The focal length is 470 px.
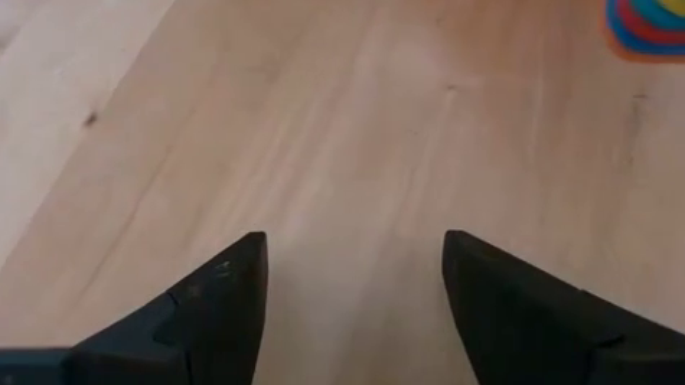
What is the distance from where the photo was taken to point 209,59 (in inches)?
5.67

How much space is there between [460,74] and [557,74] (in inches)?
1.06

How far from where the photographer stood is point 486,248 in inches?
3.78

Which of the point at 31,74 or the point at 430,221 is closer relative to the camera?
the point at 430,221

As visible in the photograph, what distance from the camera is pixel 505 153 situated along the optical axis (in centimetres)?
12.8

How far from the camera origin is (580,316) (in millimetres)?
68

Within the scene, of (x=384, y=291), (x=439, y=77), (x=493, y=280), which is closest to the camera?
(x=493, y=280)

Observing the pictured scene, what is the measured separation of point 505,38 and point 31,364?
14.2cm

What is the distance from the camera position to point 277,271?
0.120 metres

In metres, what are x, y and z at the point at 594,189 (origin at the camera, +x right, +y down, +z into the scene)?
(0.064, -0.001, 0.124)

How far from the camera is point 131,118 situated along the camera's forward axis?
0.138m

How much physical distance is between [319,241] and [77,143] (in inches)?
3.17

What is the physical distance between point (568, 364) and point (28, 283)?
0.128 m

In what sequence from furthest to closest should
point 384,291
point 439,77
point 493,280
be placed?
point 439,77, point 384,291, point 493,280

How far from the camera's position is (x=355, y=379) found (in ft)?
0.362

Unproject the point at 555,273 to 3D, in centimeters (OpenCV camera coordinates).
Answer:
(5.1, 1.9, 11.7)

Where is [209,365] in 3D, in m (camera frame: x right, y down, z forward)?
(-0.020, 0.025, 0.068)

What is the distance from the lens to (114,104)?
140 millimetres

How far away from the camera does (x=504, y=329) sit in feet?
0.264

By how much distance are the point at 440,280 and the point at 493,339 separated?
34 millimetres

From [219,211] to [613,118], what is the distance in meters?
0.110

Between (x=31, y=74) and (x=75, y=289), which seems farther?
(x=31, y=74)

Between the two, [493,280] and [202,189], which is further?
[202,189]
